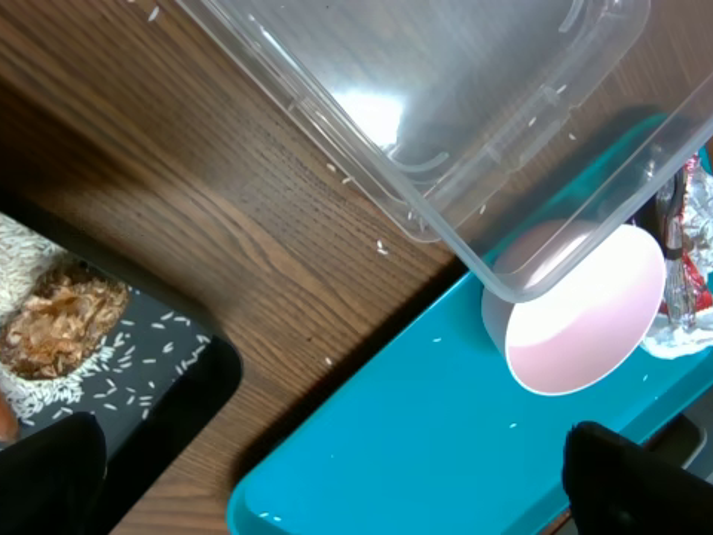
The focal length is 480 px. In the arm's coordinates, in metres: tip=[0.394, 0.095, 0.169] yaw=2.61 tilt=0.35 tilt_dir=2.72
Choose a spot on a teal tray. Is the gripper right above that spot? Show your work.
Teal tray: at (425, 454)
Spot straight below the gripper: (218, 202)
Error right in the image: about 0.140 m
Error up in the image: about -0.214 m
Image right, in the arm's axes = (cos(yaw), sin(yaw)) = (cos(2.61), sin(2.61)) = (-0.862, 0.507)
Image up, in the arm's axes = (-sin(yaw), cos(yaw)) = (-0.507, -0.862)
Move = error right * image right + error up * image up = 0.140 * (-0.862, 0.507) + (-0.214) * (-0.507, -0.862) = (-0.012, 0.255) m
New position = tip + move = (0.394, 0.095) + (-0.012, 0.255) = (0.382, 0.350) m
Distance to move = sqrt((-0.012)^2 + 0.255^2) = 0.255 m
Lined up (within 0.02 m)? 0.255 >= 0.02, so no
